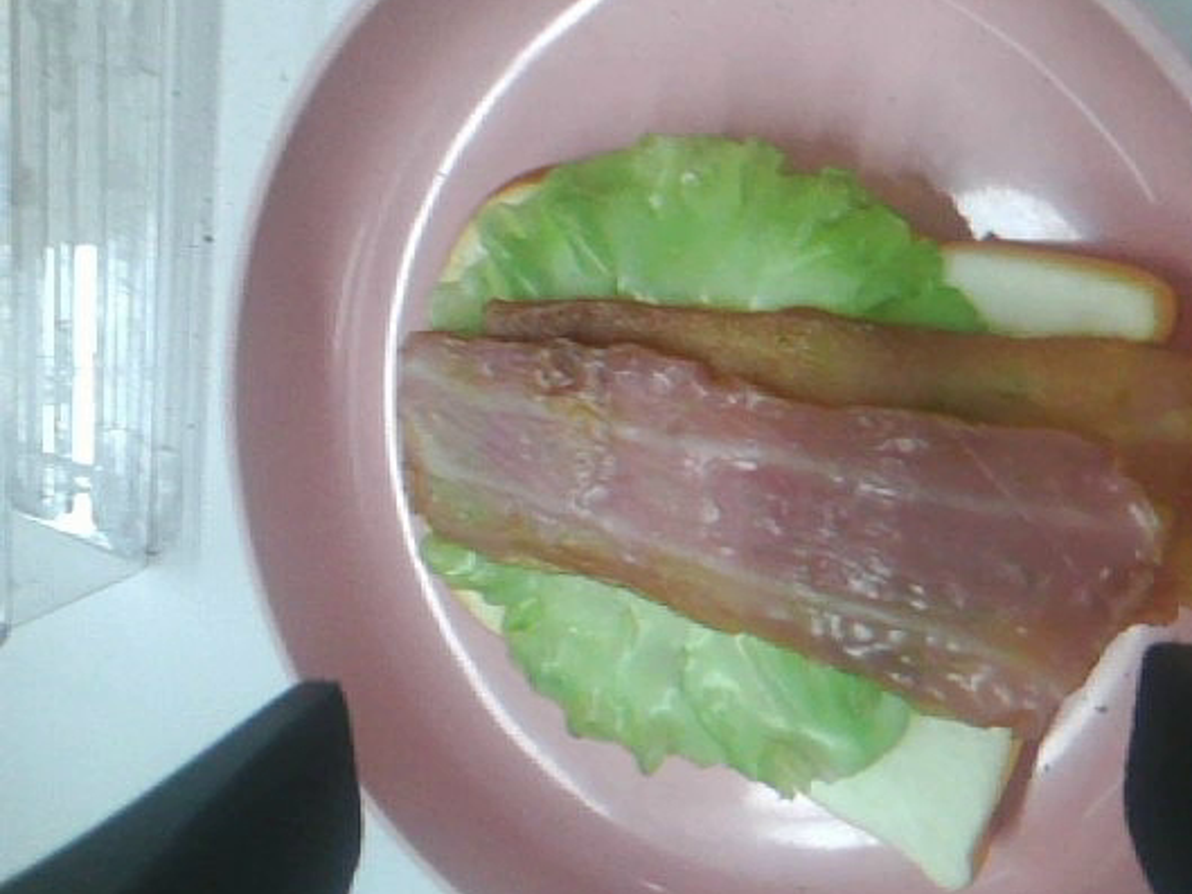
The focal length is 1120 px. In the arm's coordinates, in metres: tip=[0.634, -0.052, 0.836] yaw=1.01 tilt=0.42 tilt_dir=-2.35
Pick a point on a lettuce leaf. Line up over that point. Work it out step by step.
Lettuce leaf: at (688, 221)
Where the gripper would land: (876, 546)
Gap right in the picture ≈ -0.038 m
Gap up in the picture ≈ 0.048 m
Picture right, in the arm's axes = (cos(yaw), sin(yaw)) = (cos(1.01), sin(1.01)) = (0.532, 0.847)
Picture up, in the arm's axes = (-sin(yaw), cos(yaw)) = (-0.847, 0.532)
Move = gap right × picture right + gap up × picture up = -0.038 × (0.532, 0.847) + 0.048 × (-0.847, 0.532) = (-0.061, -0.007) m
New position = tip + move = (0.634, -0.052) + (-0.061, -0.007) = (0.573, -0.059) m
Length of the move = √((-0.061)² + (-0.007)²) = 0.061 m
Lined up already (within 0.02 m)? 0.061 ≥ 0.02, so no
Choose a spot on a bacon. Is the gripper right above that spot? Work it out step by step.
Bacon: at (958, 561)
Where the gripper would land: (876, 546)
Gap right in the picture ≈ 0.013 m
Gap up in the picture ≈ -0.001 m
Picture right, in the arm's axes = (cos(yaw), sin(yaw)) = (cos(1.01), sin(1.01)) = (0.532, 0.847)
Picture up, in the arm's axes = (-sin(yaw), cos(yaw)) = (-0.847, 0.532)
Move = gap right × picture right + gap up × picture up = 0.013 × (0.532, 0.847) + (-0.001) × (-0.847, 0.532) = (0.008, 0.010) m
New position = tip + move = (0.634, -0.052) + (0.008, 0.010) = (0.642, -0.042) m
Length of the move = √(0.008² + 0.010²) = 0.013 m
Lined up (within 0.02 m)? 0.013 < 0.02, so yes
